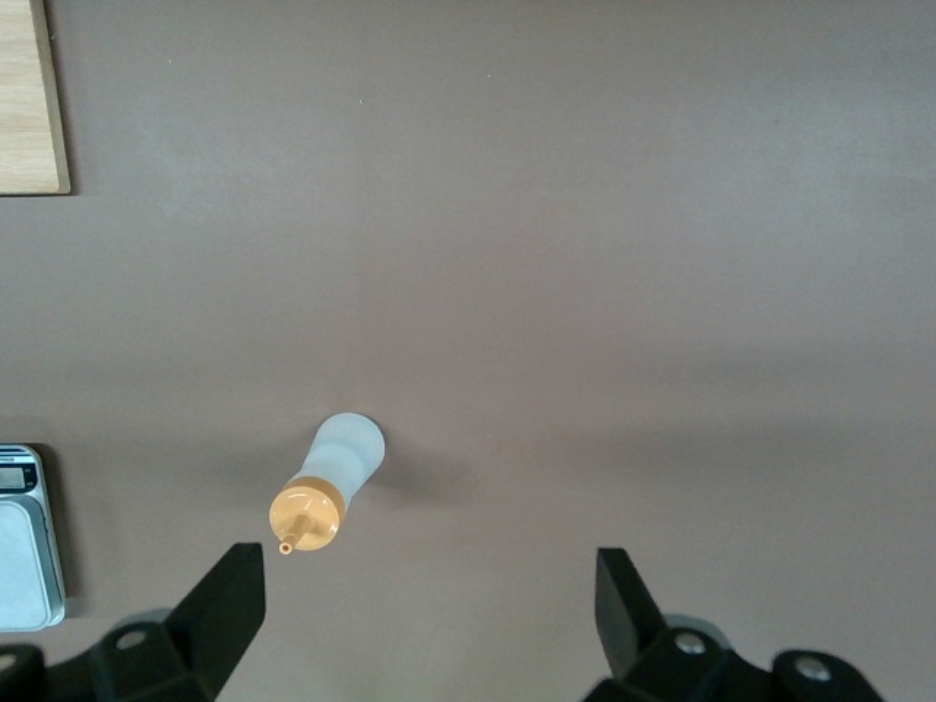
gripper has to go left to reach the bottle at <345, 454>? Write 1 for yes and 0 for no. 1
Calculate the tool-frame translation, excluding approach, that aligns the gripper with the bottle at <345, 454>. 3.8 inches left, then 2.6 inches down.
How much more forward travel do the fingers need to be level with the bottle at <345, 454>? Approx. 12.8 inches.
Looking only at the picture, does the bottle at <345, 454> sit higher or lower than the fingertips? Higher.
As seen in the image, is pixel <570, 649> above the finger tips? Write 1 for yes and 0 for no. 0.
